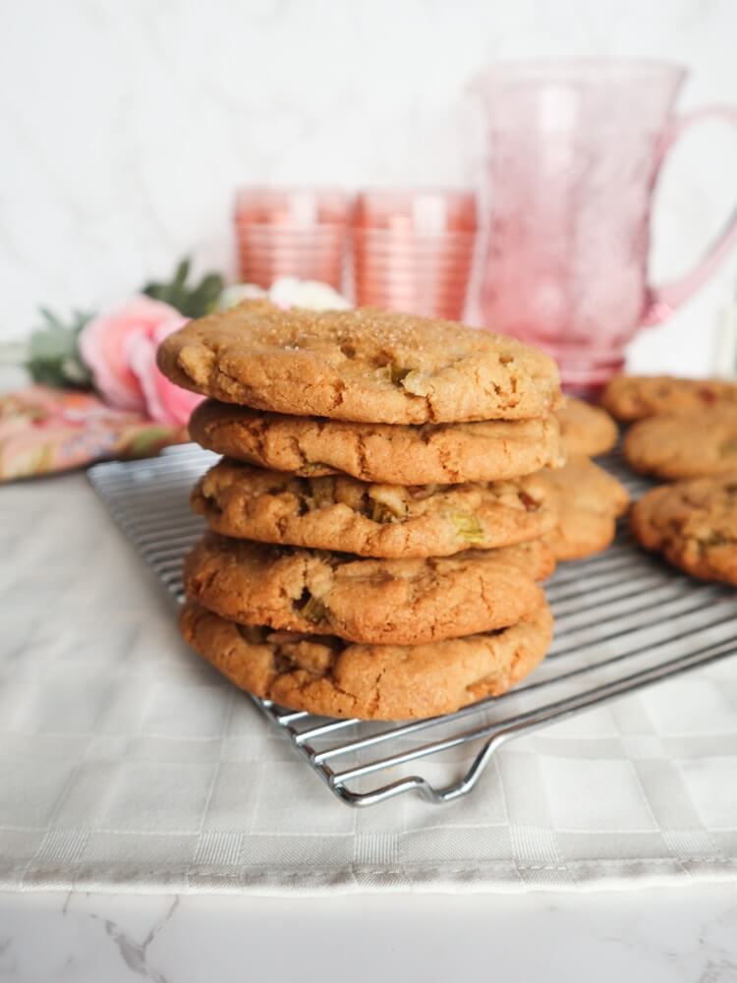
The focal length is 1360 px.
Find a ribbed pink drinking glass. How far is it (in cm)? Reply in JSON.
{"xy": [414, 250], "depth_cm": 59.6}
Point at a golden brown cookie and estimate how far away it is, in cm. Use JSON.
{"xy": [359, 366], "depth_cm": 36.4}
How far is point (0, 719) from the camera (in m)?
0.38
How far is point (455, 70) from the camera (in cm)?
63.6
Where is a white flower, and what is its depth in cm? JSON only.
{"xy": [287, 295], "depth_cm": 55.1}
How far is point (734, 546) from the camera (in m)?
0.42
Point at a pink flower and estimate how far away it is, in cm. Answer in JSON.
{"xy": [136, 360], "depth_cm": 54.0}
